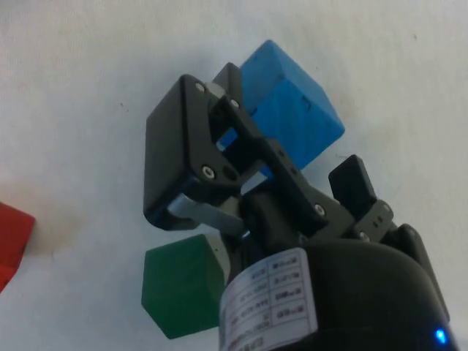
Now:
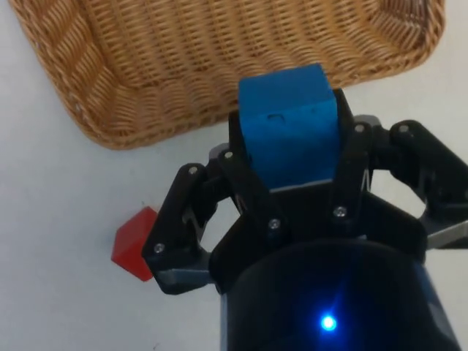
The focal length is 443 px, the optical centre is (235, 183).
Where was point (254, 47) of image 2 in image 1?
out of view
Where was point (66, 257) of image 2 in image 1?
out of view
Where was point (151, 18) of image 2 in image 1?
out of view
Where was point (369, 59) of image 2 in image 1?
out of view
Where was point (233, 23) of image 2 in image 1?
out of view
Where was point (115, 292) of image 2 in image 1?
out of view
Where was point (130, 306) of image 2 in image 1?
[21, 330]
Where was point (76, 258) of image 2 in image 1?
out of view
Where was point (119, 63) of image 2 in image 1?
out of view
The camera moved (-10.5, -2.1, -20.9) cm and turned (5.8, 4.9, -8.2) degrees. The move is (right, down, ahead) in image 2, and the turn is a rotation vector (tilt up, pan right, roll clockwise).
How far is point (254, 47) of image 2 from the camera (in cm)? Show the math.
Match in image 1: out of view, so can't triangulate
Depth by eye ≈ 38.3 cm
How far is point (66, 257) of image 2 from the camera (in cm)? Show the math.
Match in image 1: out of view, so can't triangulate
Depth by eye ≈ 51.7 cm
